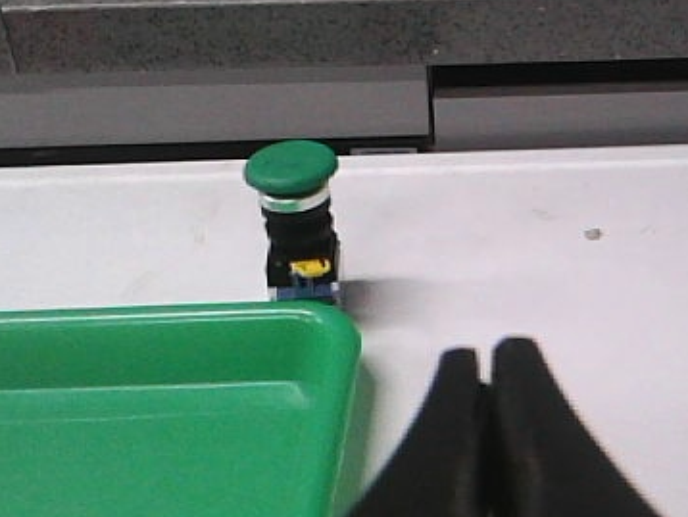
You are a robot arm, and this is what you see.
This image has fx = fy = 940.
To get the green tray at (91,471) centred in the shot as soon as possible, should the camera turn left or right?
left
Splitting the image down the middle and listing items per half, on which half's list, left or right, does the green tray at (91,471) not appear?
right
